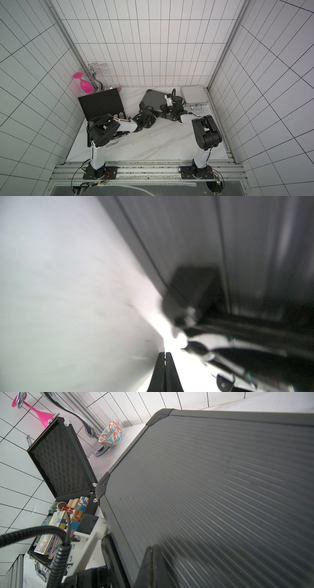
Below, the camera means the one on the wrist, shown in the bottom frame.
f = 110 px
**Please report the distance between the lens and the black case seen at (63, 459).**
Close to 14.8 in.

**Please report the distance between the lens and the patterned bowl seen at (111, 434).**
Close to 18.7 in.

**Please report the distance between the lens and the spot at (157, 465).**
Close to 6.1 in.

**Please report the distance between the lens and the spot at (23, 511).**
Close to 19.3 in.

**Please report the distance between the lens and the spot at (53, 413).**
Close to 20.1 in.

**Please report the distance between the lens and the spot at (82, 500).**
Close to 14.4 in.

